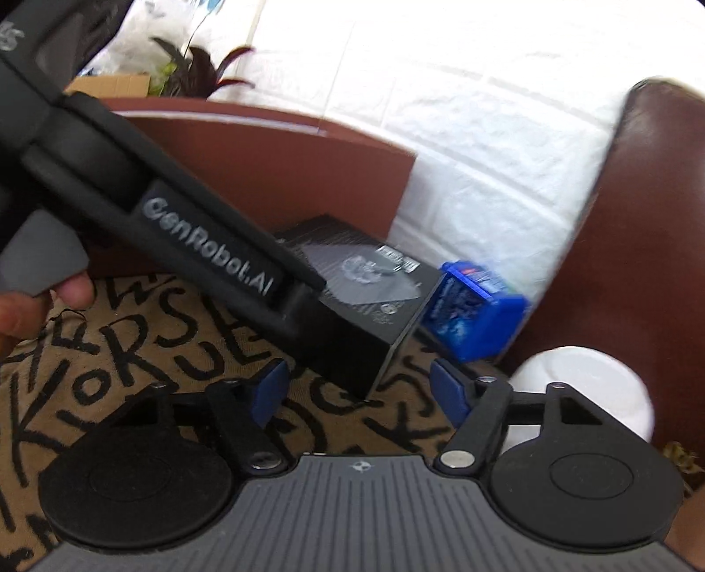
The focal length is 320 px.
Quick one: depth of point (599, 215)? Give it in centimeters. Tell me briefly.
Measured from the camera, point (599, 215) is 17.4 cm away.
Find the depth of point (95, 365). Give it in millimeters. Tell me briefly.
Point (95, 365) has a depth from the camera of 122 mm.
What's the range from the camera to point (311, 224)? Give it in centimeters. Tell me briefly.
Along the camera's viewing axis, point (311, 224) is 22.9 cm out.
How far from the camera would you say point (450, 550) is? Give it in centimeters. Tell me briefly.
The range from the camera to point (450, 550) is 3.4 cm.
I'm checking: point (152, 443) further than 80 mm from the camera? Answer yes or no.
No
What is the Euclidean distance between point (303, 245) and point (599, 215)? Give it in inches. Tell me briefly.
As the crow flies, point (303, 245) to point (599, 215) is 7.7 in.
